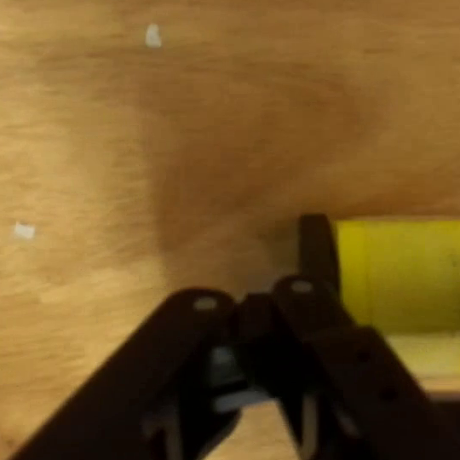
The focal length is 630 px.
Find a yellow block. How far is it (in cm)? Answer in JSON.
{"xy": [428, 275], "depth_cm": 14.4}
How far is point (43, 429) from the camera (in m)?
0.086
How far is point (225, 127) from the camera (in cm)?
15.7
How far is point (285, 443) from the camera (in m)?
0.189
